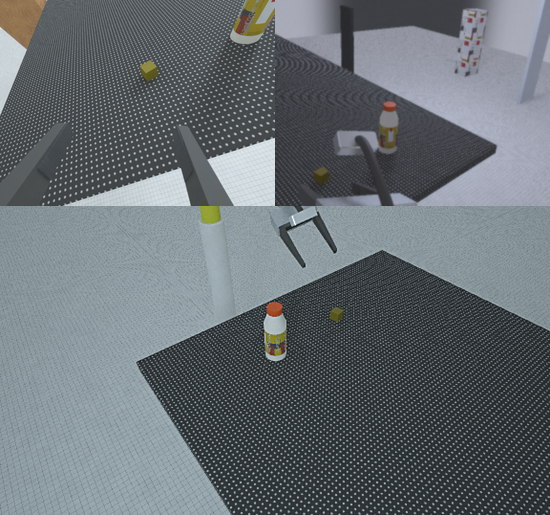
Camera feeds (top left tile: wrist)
Input: Quick one: depth of the surface at (76, 51)?
(1) 623 millimeters
(2) 337 millimeters
Output: (2) 337 millimeters
Input: Quick one: depth of the block @ (149, 70)?
(1) 206 millimeters
(2) 91 millimeters
(3) 137 millimeters
Output: (1) 206 millimeters
Input: Quick one: depth of the surface at (260, 137)?
(1) 143 millimeters
(2) 81 millimeters
Output: (1) 143 millimeters
Input: Quick one: depth of the surface at (121, 41)?
(1) 188 millimeters
(2) 308 millimeters
(3) 115 millimeters
Output: (2) 308 millimeters
Input: Quick one: depth of the surface at (3, 16)?
(1) 949 millimeters
(2) 539 millimeters
Output: (1) 949 millimeters
